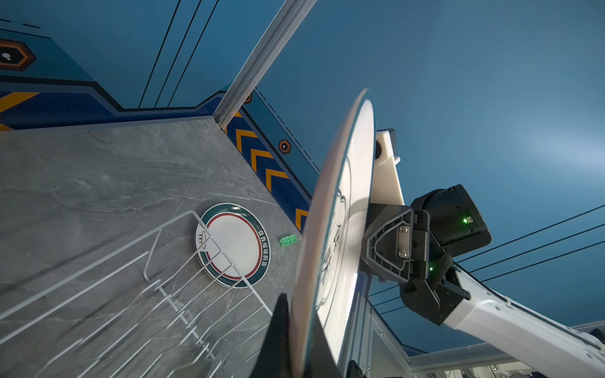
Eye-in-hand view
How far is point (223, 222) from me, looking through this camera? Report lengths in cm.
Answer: The camera sees point (223, 222) at a depth of 47.0 cm.
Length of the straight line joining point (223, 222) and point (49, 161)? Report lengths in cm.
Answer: Measured in 3D, the distance from point (223, 222) to point (49, 161) is 28.7 cm.
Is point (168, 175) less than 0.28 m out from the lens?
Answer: No
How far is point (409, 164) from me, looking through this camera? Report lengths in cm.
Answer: From the viewpoint of this photo, point (409, 164) is 55.8 cm away.
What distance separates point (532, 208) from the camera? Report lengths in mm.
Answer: The depth of point (532, 208) is 484 mm.
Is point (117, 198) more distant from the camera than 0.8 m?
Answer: No
